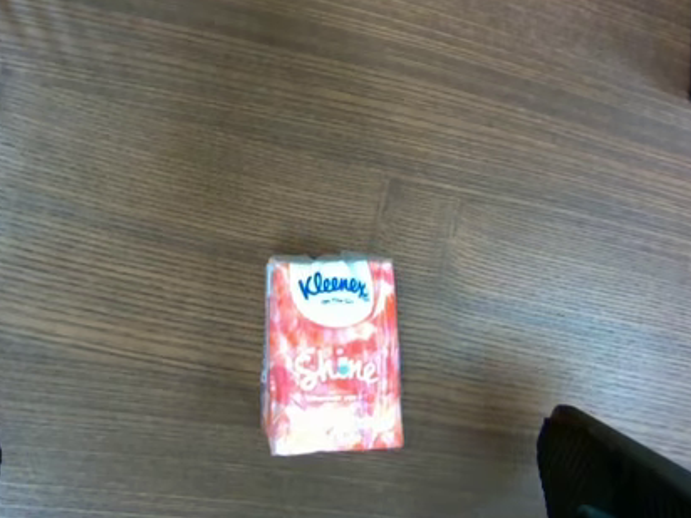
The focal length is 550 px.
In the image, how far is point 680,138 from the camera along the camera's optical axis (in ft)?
1.000

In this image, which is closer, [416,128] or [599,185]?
[416,128]

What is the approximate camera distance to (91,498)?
21.0 centimetres

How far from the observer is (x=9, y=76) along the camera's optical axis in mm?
198

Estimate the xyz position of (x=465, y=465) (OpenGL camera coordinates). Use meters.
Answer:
(0.055, -0.096, -0.265)

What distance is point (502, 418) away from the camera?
0.890 feet

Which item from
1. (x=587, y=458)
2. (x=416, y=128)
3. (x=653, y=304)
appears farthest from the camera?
(x=653, y=304)

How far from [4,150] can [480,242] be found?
0.694 ft

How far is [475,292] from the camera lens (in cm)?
26.6

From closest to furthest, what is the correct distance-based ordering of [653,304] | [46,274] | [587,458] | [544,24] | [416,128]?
[587,458] < [46,274] < [416,128] < [544,24] < [653,304]

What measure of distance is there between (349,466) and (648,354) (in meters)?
0.165

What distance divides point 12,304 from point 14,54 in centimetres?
10.0

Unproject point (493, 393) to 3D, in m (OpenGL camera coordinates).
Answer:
(0.069, -0.063, -0.270)

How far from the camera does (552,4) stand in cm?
28.0

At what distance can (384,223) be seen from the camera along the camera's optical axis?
0.822 ft

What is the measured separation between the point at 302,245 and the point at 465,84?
4.33 inches

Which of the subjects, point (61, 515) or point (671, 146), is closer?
point (61, 515)

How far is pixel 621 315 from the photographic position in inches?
11.54

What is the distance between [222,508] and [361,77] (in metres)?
0.198

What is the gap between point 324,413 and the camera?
0.209m

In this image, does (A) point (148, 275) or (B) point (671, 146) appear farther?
(B) point (671, 146)

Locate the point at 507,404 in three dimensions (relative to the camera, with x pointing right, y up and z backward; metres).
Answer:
(0.075, -0.069, -0.272)

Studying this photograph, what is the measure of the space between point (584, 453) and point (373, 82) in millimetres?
195
